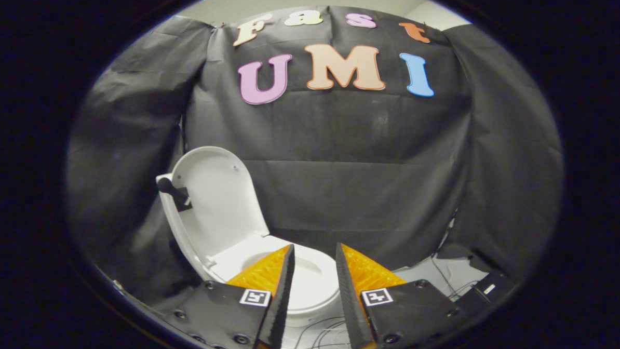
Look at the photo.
### Is point (230, 109) nearer than 40 centimetres to the camera or not? Reply YES or NO.
NO

### What distance separates point (242, 83) from the camera? Tell me briefly.
The camera is separated from point (242, 83) by 71.0 centimetres.

### Let me know the depth of point (445, 128). Tell me briefly.
Point (445, 128) lies at roughly 56.8 centimetres from the camera.

### Give me the direct distance from point (230, 109) to point (326, 129). Tell me briefly.
Measured point to point, point (230, 109) and point (326, 129) are 51.7 centimetres apart.

### Please report the distance between the lens and point (310, 121). Tell me briefly.
The distance between the lens and point (310, 121) is 69.1 centimetres.

### So how far away from us is point (326, 129) in this picture? Tell me briefly.
In this image, the depth of point (326, 129) is roughly 68.4 centimetres.

